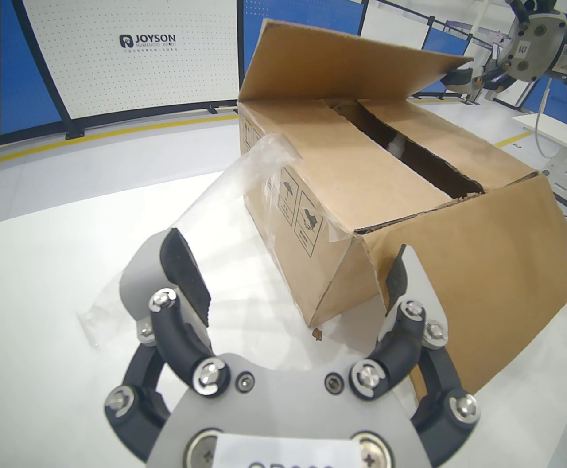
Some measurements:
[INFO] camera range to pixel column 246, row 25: 176.7 centimetres.
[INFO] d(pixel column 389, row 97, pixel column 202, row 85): 221.1 centimetres.
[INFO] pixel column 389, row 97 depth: 32.0 centimetres.
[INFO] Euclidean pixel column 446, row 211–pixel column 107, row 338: 33.5 centimetres.
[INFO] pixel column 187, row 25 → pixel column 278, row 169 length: 225.4 centimetres.
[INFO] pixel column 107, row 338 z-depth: 21.4 centimetres.
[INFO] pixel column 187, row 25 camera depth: 156.2 centimetres.
